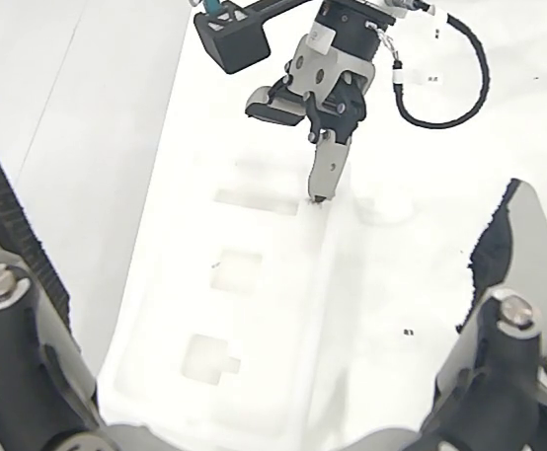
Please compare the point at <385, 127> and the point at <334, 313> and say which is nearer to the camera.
the point at <334, 313>

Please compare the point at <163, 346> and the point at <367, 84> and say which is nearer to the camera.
the point at <367, 84>

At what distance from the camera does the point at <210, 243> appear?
522 millimeters

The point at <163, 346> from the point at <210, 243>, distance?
115 millimeters

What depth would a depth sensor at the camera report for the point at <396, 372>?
480 millimeters

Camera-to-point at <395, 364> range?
483 millimeters

